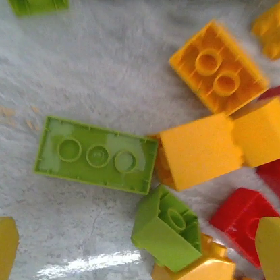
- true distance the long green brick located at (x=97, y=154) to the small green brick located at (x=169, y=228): 55 mm
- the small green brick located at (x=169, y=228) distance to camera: 131 mm
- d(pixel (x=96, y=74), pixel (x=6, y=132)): 61 mm
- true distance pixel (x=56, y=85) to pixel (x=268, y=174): 141 mm
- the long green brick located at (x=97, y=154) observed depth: 149 mm
